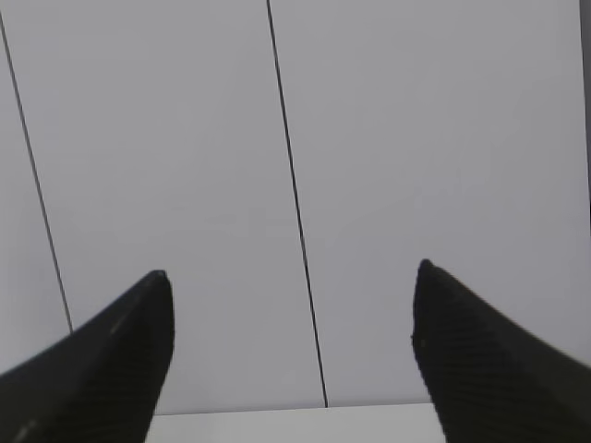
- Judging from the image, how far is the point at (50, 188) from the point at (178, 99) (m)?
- Just about 0.229 meters.
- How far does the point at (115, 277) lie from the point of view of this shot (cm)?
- Depth: 66.2 centimeters.
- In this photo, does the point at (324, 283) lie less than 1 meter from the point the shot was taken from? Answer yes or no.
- yes
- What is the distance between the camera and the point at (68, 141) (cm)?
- Approximately 61.2 centimeters.
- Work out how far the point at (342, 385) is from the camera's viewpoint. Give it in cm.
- The depth is 66.3 centimeters.
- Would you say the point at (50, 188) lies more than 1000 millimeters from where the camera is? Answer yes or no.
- no
